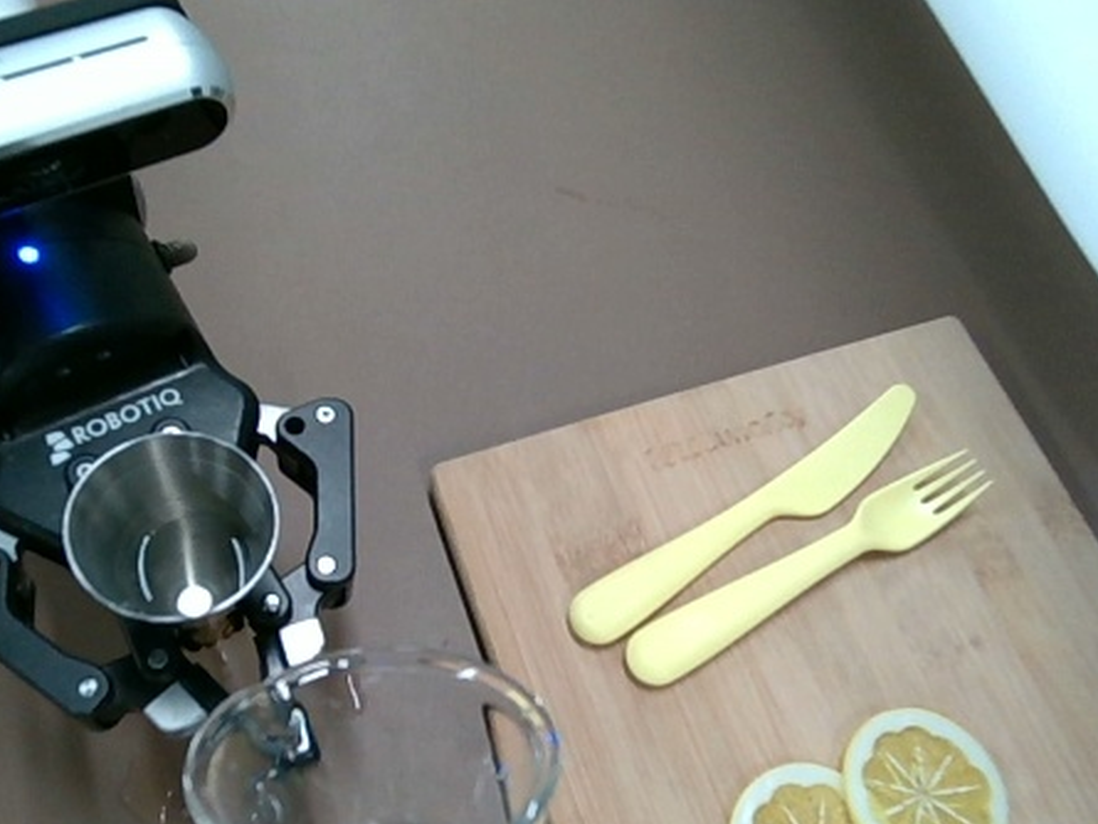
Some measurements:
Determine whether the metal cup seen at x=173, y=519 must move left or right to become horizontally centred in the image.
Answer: Right
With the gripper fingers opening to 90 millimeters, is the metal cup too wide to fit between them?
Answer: Nope
